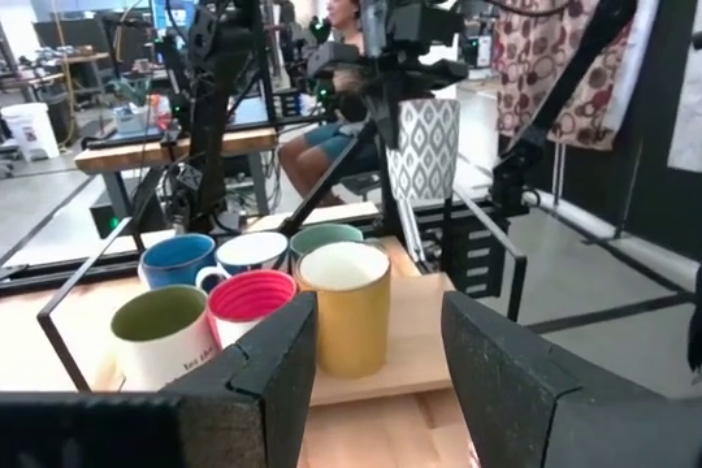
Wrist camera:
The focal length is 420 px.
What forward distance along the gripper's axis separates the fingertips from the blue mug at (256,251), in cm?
Approx. 34.7 cm

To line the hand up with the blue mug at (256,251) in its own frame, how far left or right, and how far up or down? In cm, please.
11.4 cm to the left / 12.2 cm down

